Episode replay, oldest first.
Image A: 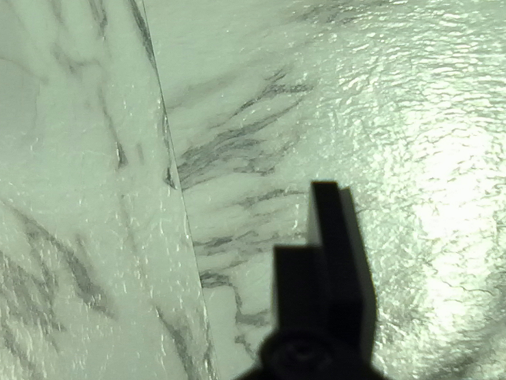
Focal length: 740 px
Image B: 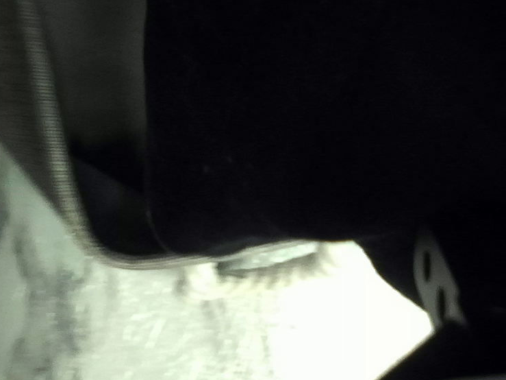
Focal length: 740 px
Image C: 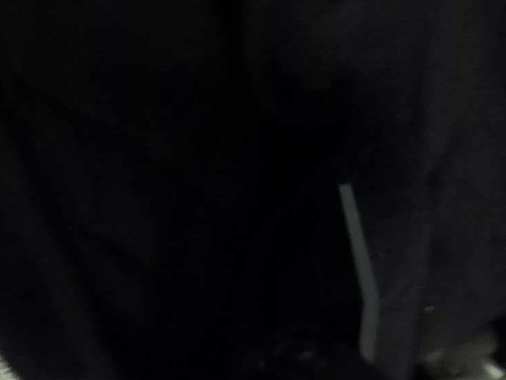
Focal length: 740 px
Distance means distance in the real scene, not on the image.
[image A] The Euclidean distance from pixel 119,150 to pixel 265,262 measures 0.107 meters.
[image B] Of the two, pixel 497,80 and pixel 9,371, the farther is pixel 9,371.
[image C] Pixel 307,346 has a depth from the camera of 0.102 meters.
